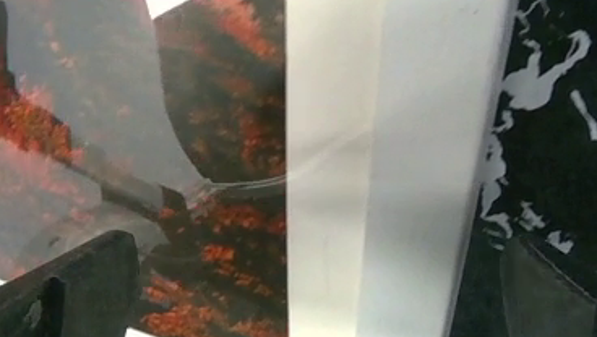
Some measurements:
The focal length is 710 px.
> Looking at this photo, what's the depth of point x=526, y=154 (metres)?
Maybe 0.142 m.
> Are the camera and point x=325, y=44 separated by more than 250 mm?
No
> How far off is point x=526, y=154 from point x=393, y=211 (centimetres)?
The distance is about 3.0 cm.
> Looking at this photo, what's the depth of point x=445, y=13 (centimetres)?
It's 11.8 cm away.
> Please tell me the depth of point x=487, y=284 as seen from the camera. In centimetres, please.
Estimated at 16.7 cm.
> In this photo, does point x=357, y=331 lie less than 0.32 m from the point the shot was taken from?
Yes
